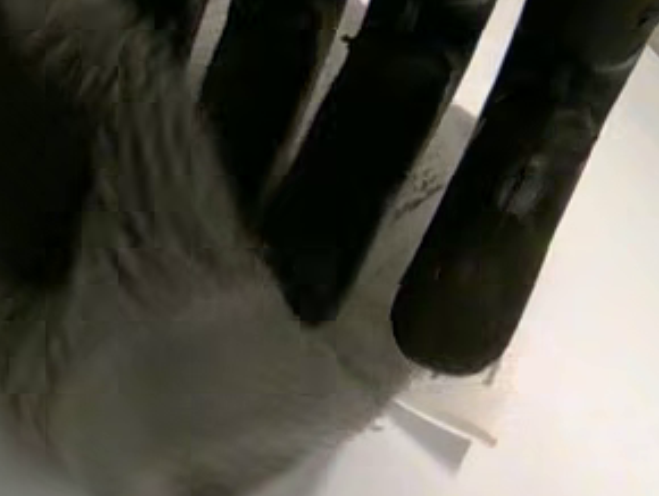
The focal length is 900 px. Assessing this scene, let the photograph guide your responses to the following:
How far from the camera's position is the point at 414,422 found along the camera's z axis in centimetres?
17.6

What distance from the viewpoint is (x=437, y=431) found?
17.9 centimetres

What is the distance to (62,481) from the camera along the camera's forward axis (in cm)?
11.4

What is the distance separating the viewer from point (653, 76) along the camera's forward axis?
1.787ft

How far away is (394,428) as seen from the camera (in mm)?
171
